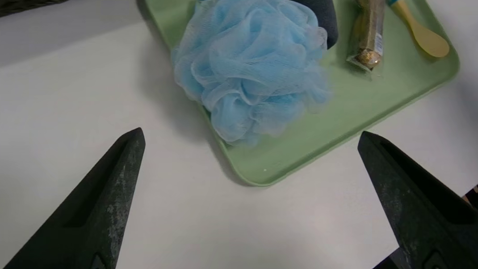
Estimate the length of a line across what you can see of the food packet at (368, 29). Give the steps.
Real span ≈ 3.5 cm
Edges: (353, 28), (382, 30)
Span in pixels = √((382 - 353)² + (30 - 28)²) = 29 px
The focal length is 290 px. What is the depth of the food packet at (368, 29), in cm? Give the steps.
Depth = focal length · real span / span in pixels = 290 · 3.5 / 29 = 35.0 cm
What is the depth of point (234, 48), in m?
0.219
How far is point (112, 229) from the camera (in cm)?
8.6
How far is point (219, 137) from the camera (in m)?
0.304
